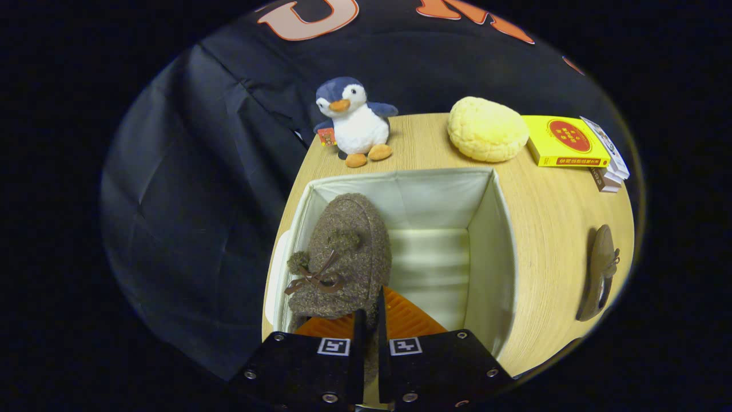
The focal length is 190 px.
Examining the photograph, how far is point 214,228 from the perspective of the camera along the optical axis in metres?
0.492

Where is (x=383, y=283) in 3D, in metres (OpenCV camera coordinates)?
(0.009, 0.058, 0.128)

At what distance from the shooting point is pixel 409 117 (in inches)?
18.16

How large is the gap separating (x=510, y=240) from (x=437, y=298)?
0.183m

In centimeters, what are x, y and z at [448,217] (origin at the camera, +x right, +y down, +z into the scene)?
(10.5, 0.6, 24.2)

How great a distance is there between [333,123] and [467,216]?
34.0cm

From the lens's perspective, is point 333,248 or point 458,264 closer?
point 333,248

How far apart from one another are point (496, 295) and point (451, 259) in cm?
14.2

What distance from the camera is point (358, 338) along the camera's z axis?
0.071 m

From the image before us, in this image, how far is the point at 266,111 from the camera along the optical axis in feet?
1.867

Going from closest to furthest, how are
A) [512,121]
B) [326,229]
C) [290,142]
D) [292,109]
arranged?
[326,229] < [512,121] < [292,109] < [290,142]

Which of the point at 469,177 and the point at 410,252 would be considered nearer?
the point at 469,177

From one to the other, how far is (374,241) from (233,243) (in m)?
0.669

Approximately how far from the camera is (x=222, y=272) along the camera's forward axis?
19.04 inches

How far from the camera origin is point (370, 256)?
0.435 ft

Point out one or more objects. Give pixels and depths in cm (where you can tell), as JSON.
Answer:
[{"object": "plush penguin", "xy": [355, 121], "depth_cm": 33.8}, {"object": "yellow bun-shaped cushion", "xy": [487, 129], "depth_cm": 24.9}, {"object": "open storage box", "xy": [506, 252], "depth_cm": 11.9}, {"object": "brown fuzzy shoe", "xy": [340, 257], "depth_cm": 13.0}, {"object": "yellow box", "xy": [566, 141]}]

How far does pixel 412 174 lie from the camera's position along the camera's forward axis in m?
0.168

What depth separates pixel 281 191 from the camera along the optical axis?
2.581 feet
